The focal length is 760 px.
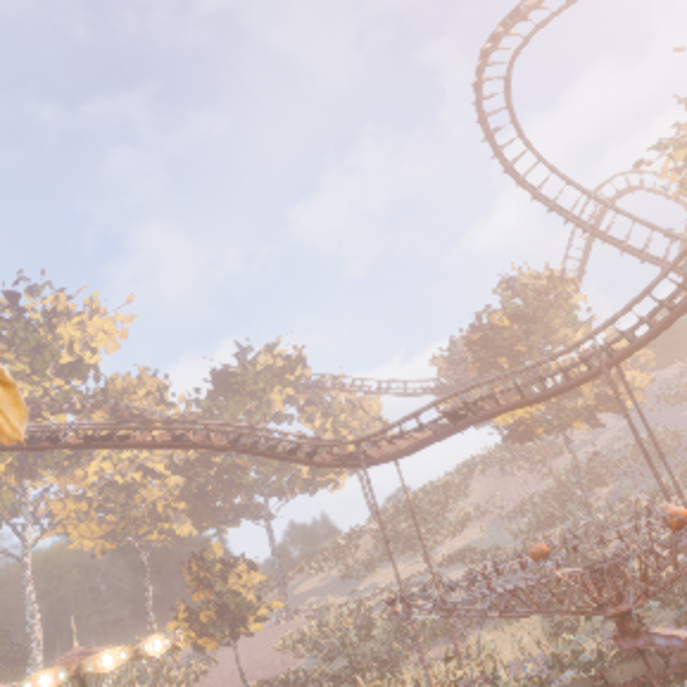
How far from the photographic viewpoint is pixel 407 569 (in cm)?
6223

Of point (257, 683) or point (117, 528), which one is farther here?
point (117, 528)

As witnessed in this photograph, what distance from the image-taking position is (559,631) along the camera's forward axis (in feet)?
121

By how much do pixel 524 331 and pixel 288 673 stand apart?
23.4m

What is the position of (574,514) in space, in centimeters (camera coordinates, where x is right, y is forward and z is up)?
(1528, 5599, -1067)

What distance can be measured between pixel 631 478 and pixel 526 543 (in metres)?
10.1

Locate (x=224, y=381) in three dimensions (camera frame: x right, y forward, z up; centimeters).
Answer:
(-986, 6359, -252)

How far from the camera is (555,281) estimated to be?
1923 inches

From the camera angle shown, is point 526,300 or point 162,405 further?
point 162,405

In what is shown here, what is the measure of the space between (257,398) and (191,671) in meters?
19.8

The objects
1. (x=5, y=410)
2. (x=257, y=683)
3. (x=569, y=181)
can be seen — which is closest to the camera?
(x=5, y=410)

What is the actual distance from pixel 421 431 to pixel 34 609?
4685 centimetres

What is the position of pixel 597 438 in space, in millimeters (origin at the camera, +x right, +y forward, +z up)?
(22632, 73517, -7578)

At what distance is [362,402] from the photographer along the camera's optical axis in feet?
265

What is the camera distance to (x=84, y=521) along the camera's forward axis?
66491 millimetres

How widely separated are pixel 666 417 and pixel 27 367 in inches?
2149

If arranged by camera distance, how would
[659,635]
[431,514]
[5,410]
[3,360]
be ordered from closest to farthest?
[5,410] < [659,635] < [3,360] < [431,514]

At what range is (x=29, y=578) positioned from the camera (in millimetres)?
65862

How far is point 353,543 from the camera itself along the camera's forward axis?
76052 mm

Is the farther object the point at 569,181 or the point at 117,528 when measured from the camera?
the point at 117,528

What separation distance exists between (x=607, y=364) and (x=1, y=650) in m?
55.4

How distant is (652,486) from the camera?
54.1 m

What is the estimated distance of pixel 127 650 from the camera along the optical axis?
95.4 feet
